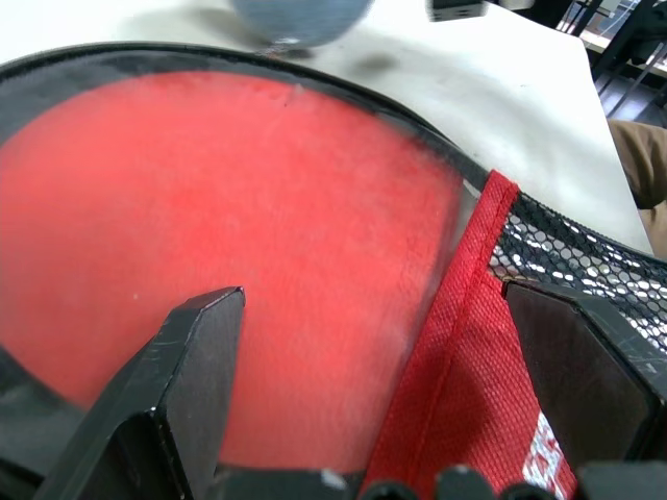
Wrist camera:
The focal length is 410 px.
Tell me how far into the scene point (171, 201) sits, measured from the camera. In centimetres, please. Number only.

13.0

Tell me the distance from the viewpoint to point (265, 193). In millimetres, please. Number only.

142

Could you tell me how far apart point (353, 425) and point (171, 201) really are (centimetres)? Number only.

8.6

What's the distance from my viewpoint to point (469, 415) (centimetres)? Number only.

10.2

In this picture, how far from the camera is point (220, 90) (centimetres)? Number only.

17.1

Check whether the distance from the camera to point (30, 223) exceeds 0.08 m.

yep

